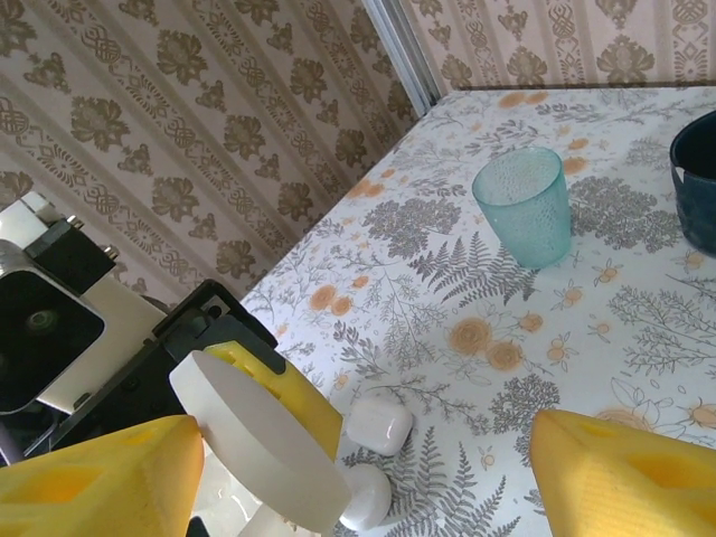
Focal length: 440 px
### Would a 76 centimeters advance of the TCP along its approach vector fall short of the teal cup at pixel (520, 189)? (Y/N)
N

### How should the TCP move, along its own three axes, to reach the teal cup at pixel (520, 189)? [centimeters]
14.8 centimeters right; 3.2 centimeters down; 32.2 centimeters forward

